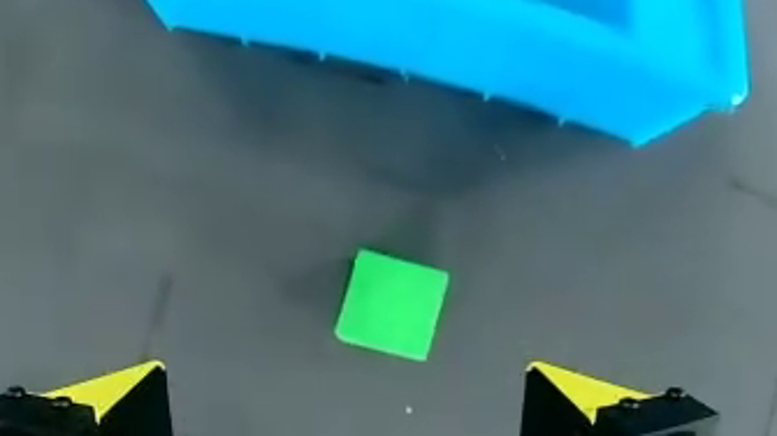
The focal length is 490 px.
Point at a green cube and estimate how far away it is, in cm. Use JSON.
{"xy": [393, 300], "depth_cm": 15.3}
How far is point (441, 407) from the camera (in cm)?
17.3
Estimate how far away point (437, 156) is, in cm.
19.1
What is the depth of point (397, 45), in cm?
17.0
